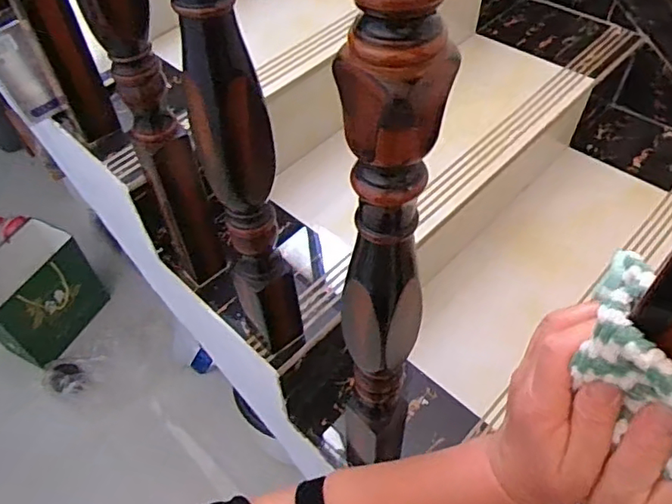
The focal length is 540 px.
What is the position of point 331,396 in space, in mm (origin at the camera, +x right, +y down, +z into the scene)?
(-8, 216, 818)

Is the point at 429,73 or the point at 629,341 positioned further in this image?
the point at 429,73

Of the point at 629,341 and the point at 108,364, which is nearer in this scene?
the point at 629,341

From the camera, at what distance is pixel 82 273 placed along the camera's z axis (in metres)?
1.449

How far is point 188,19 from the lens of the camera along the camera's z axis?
0.383 meters

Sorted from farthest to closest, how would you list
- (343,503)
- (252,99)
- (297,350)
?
1. (297,350)
2. (252,99)
3. (343,503)

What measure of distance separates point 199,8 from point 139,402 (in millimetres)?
1301

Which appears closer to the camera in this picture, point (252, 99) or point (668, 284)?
point (668, 284)

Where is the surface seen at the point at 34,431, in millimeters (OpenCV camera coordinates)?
(-762, 454, 1333)

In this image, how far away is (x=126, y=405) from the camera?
1.430 meters

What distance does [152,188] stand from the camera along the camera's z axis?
2.263 feet

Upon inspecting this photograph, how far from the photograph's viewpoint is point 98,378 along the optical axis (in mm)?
1426

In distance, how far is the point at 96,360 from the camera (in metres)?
1.441

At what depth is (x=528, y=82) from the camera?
1.073m

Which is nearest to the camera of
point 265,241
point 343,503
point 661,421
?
point 661,421

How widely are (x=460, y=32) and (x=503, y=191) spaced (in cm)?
34.1

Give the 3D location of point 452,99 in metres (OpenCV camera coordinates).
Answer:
(0.240, -0.315, 1.131)

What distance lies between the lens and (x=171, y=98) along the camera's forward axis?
57.1 centimetres

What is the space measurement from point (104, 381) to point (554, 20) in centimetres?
135.9

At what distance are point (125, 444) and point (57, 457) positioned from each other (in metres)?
0.174

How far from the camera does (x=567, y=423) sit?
0.292m

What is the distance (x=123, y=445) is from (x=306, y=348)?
1.022 m

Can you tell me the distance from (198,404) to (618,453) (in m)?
1.445
